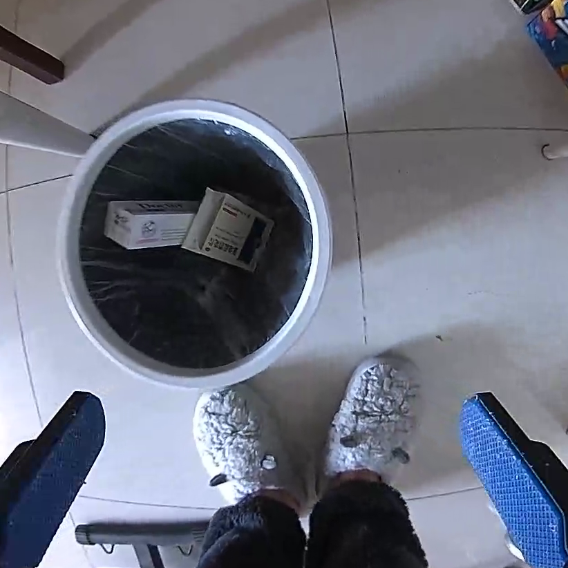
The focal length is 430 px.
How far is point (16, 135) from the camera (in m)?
0.427
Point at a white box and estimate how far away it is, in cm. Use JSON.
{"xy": [146, 225], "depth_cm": 40.7}
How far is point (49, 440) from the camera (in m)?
0.085
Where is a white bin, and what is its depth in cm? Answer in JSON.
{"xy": [195, 245], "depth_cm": 45.9}
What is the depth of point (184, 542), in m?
0.649
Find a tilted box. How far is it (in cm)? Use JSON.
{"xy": [231, 229], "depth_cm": 48.5}
